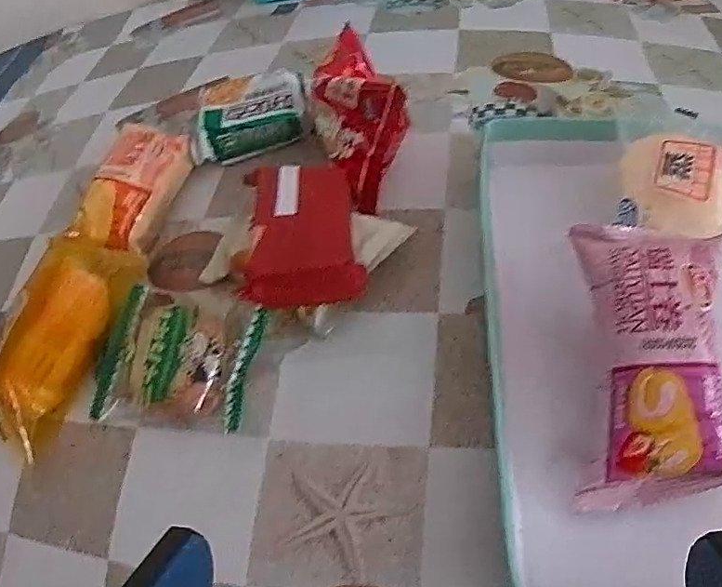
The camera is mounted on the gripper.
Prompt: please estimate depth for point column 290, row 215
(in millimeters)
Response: 239 millimetres

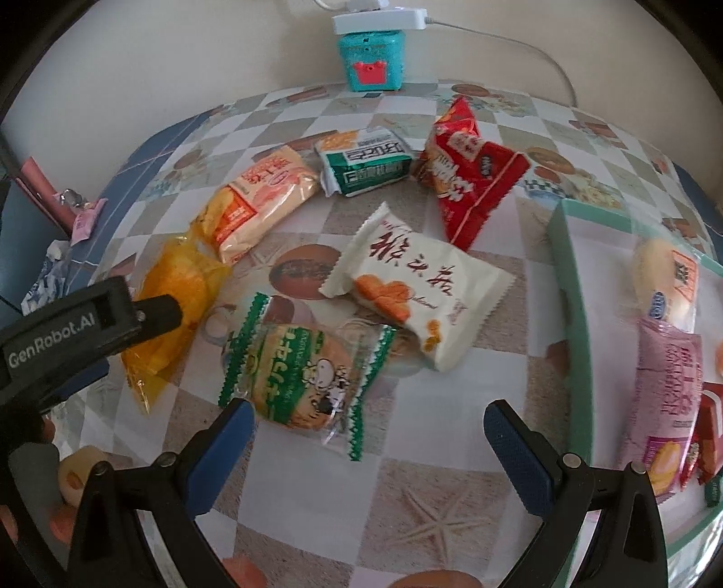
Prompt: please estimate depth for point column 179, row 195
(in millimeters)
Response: 237 millimetres

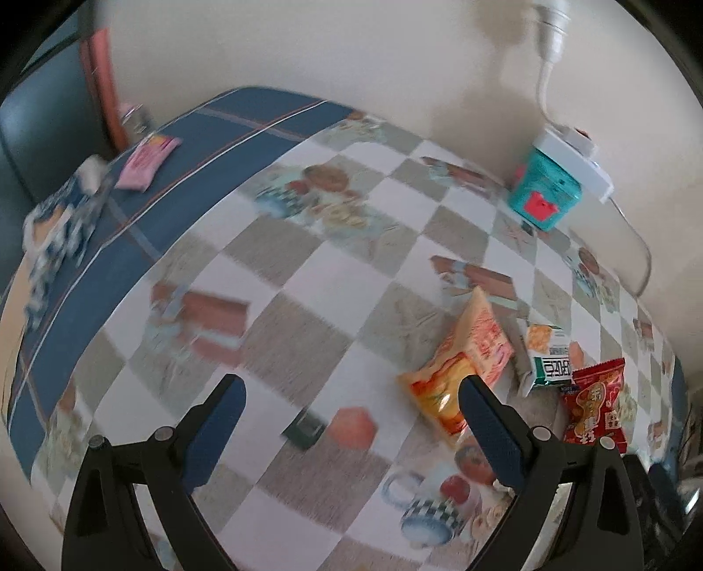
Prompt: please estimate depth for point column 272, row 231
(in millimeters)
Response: 225 millimetres

